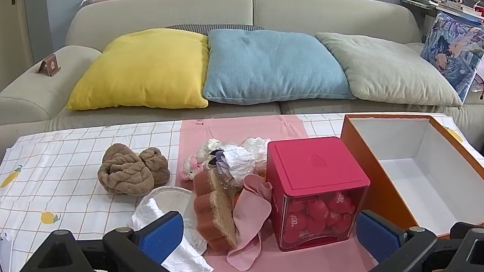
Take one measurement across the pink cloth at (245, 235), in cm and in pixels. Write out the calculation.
Physical span: about 13.7 cm
Edge pixels: (237, 269), (260, 176)
Span in pixels = sqrt((260 - 237)^2 + (269 - 176)^2) = 96 px
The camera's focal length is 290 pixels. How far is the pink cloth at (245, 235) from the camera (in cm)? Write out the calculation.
Depth = focal length * physical span / span in pixels = 290 * 13.7 / 96 = 41.4 cm
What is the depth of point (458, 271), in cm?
6.1
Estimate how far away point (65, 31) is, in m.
1.28
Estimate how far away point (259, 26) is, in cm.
128.9
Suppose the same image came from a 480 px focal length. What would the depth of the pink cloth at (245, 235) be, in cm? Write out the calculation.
Depth = focal length * physical span / span in pixels = 480 * 13.7 / 96 = 68.5 cm
